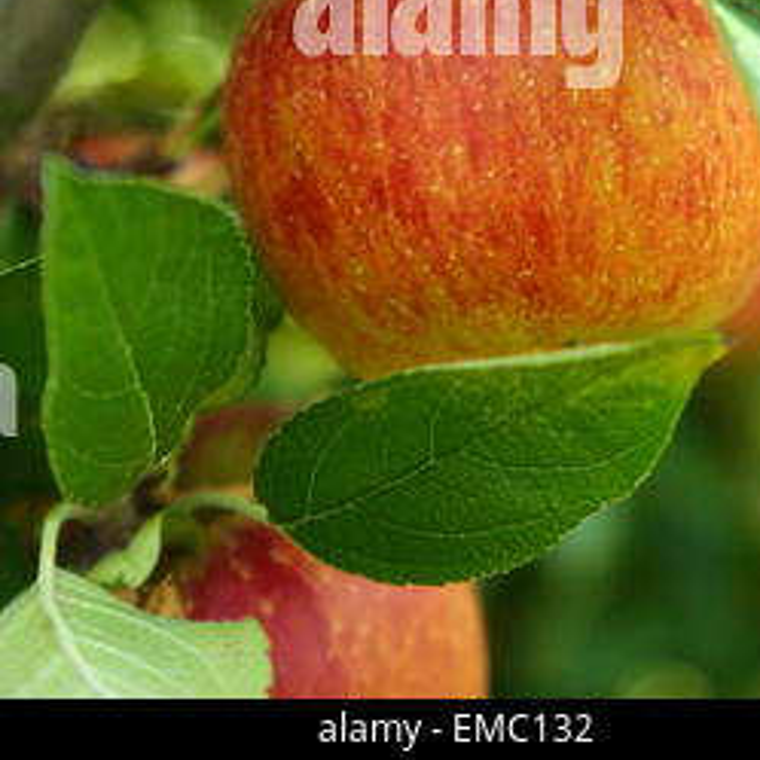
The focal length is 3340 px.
### Report the depth value at the apple on branch at [508, 157].
0.473m

### How far is the green leaf at [477, 459] from where the picture was taken?
0.470m

### Range to point [495, 59]?
0.477m

### How far off is point [16, 25] from whoever took this picture?
0.565m

### How far is it from the apple on branch at [508, 157] over to the green leaf at [477, 459]?
0.043m

### What is the depth value of point [212, 508]?
0.543m

### Give the depth of point [544, 328] relative to the camera.
0.483m

